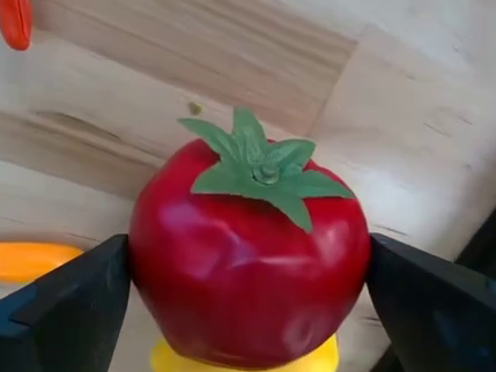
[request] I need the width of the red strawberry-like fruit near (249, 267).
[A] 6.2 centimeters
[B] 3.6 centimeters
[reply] [A]
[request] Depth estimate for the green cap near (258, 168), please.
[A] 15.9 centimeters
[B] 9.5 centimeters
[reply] [B]
